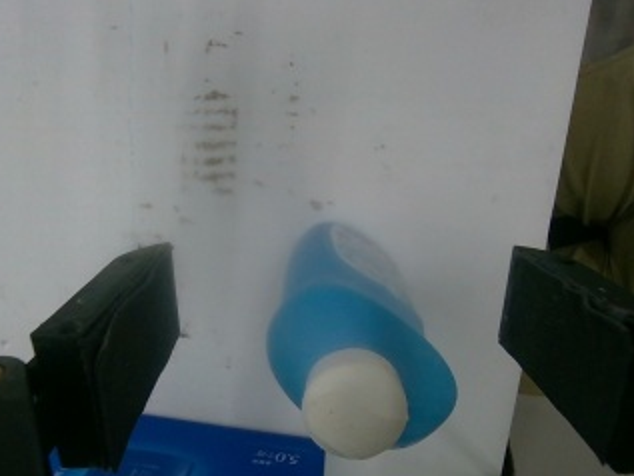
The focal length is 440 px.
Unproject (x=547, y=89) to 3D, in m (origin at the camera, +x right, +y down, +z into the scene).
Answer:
(0.151, -0.098, 0.291)

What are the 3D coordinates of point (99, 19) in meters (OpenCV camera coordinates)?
(-0.152, -0.153, 0.294)

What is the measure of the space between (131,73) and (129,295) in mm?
276

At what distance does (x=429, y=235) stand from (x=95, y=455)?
274 millimetres

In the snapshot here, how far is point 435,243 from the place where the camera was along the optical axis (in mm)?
314

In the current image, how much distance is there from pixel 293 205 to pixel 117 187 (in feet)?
0.433

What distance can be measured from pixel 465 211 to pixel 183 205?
0.202m

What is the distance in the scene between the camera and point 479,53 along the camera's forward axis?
0.948ft

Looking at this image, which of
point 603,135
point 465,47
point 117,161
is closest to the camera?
point 465,47

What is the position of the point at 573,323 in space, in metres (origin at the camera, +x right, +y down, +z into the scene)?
(0.045, 0.015, 0.078)

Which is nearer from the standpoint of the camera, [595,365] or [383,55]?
[595,365]

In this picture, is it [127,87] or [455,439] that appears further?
[455,439]

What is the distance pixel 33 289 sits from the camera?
334 millimetres

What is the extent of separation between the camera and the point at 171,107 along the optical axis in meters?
0.303

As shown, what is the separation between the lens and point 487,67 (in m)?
0.290

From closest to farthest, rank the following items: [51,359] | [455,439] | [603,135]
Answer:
1. [51,359]
2. [455,439]
3. [603,135]

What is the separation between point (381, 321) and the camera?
0.523 feet

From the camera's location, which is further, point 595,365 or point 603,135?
point 603,135

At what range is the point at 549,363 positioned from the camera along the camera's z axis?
8.5 cm

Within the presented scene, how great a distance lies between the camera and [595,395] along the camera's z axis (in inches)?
2.87

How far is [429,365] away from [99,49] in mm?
298

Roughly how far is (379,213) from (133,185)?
181 millimetres

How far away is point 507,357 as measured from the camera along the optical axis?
328 millimetres
